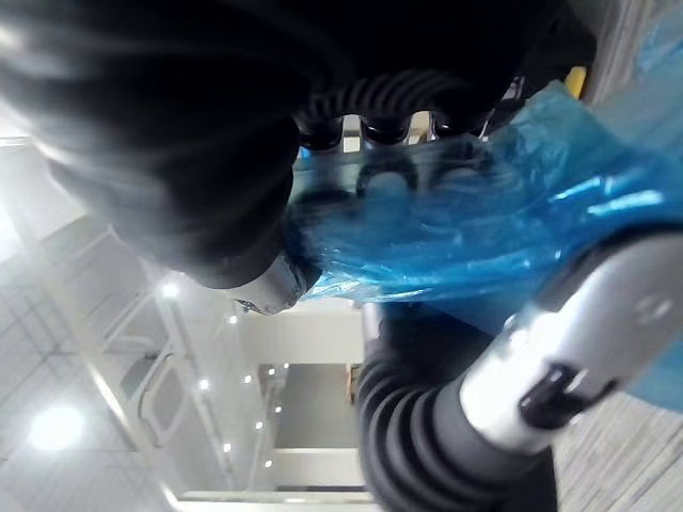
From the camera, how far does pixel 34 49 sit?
1.49 inches

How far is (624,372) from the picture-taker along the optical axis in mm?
89

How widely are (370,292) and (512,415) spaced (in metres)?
0.062

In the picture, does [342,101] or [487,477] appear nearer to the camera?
[342,101]

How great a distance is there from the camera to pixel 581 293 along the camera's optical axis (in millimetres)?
86

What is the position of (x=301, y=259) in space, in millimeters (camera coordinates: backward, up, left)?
(-113, 2, 11)

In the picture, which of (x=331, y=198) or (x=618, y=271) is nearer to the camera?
(x=618, y=271)

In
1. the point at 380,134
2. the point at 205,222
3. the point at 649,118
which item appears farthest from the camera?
the point at 380,134

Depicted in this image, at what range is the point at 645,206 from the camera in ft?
0.245

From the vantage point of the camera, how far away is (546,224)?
0.089m

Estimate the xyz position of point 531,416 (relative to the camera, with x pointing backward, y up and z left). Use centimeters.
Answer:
(-10.4, -4.9, -6.4)

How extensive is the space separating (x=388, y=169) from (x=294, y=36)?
6.6cm

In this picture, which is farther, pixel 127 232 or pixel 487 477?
pixel 487 477

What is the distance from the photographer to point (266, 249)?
89 millimetres

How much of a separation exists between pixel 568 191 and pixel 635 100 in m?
0.034

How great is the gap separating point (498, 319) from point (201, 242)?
10.4 cm

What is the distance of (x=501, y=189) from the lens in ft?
0.316

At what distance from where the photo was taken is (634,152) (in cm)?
7.9

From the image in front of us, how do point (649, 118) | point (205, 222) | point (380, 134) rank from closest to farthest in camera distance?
point (205, 222) → point (649, 118) → point (380, 134)

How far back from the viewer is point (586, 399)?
9.7 centimetres

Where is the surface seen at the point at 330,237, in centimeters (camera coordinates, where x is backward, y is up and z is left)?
(-11.0, 1.0, 0.1)

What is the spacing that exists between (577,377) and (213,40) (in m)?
0.117

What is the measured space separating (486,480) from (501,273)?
8.5 cm
